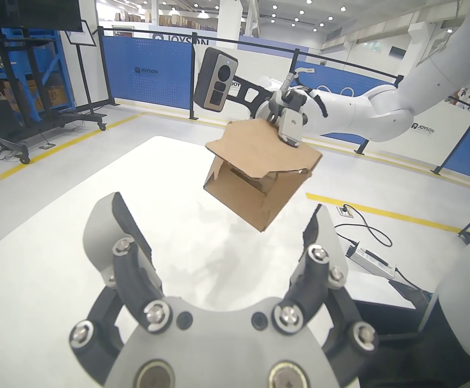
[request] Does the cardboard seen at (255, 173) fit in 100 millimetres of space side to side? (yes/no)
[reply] yes
